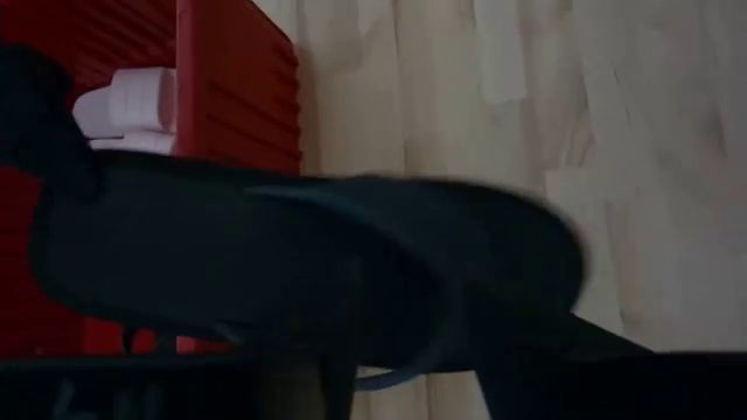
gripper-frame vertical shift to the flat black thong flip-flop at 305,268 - Down by 3 cm
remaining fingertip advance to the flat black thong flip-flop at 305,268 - 6 cm
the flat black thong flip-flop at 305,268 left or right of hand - Left
